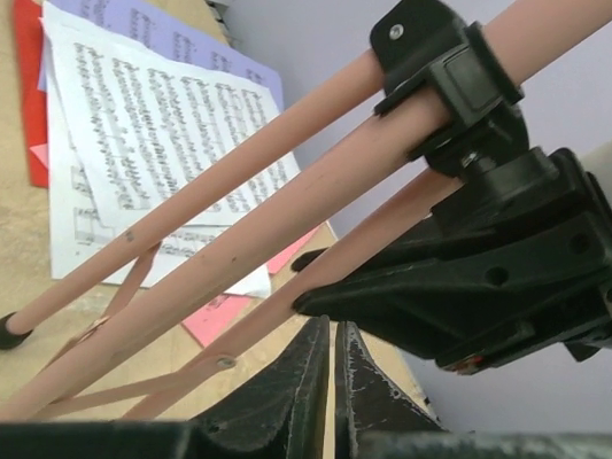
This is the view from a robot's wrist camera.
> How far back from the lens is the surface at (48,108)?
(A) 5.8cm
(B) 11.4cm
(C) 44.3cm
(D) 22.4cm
(C)
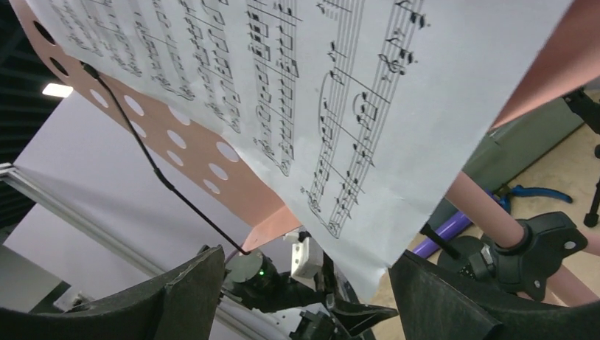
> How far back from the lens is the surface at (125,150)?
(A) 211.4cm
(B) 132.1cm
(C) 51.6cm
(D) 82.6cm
(D)
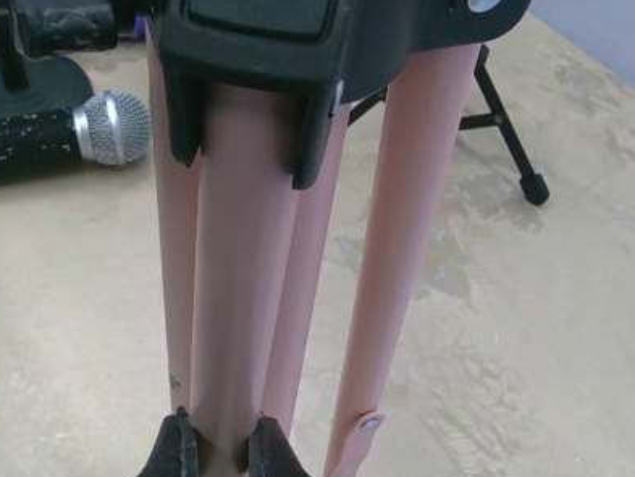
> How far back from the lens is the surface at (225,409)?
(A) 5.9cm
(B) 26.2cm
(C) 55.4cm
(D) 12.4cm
(D)
